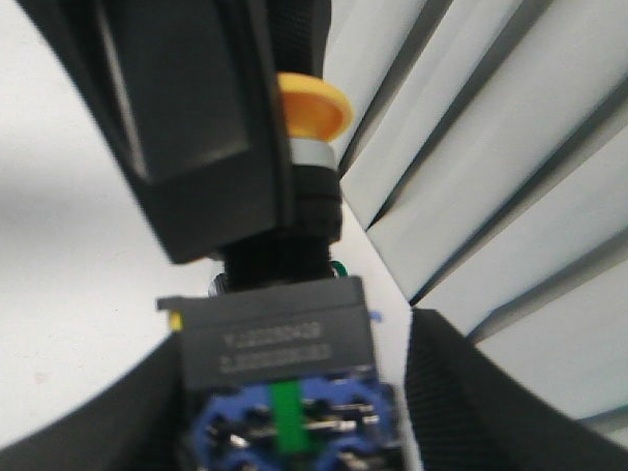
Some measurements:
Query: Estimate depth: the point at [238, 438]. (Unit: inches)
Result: 3.4 inches
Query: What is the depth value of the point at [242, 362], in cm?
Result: 8.8 centimeters
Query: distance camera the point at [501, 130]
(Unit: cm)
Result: 50.3 centimeters
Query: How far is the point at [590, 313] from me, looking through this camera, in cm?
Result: 46.4 centimeters
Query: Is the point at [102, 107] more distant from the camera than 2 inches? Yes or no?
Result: yes
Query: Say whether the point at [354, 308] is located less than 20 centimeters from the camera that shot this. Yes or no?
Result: yes
